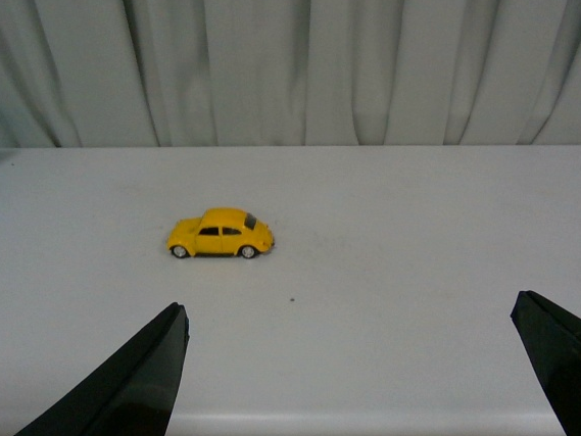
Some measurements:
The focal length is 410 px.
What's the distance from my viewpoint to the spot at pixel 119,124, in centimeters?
66.8 centimeters

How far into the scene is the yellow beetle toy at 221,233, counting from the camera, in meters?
0.445 meters

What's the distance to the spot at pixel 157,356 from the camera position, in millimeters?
83 millimeters

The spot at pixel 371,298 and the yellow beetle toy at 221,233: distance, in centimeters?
17.5 centimeters

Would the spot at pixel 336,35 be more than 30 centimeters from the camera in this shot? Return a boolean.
True

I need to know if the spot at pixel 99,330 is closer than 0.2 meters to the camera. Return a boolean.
False

